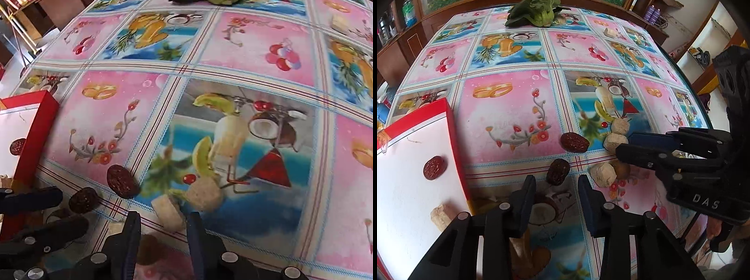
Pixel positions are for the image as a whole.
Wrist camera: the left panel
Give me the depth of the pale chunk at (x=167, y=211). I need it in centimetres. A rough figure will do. 13 centimetres
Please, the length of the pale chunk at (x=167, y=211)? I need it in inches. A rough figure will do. 1 inch
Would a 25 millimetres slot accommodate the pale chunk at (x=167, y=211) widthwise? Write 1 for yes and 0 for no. 1
